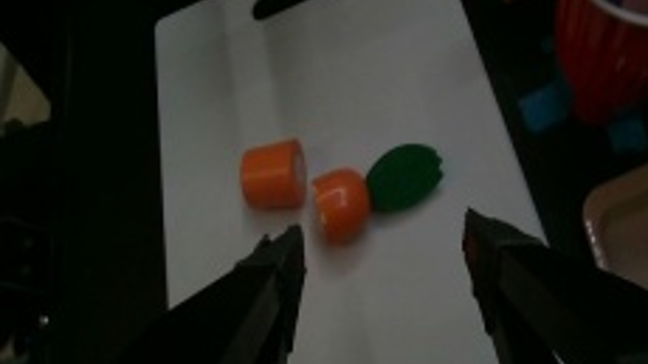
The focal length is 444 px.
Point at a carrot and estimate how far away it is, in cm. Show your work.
Location: (334, 187)
Opposite edges: (315, 213), (367, 201)
Size in the image = sqrt((367 - 315)**2 + (213 - 201)**2) = 53 px
Physical size ~ 3.7 cm
Distance = focal length * physical size / size in the image = 444 * 3.7 / 53 = 31.0 cm
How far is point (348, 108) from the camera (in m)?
0.364
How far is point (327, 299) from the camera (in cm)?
31.2
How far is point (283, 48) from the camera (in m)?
0.398
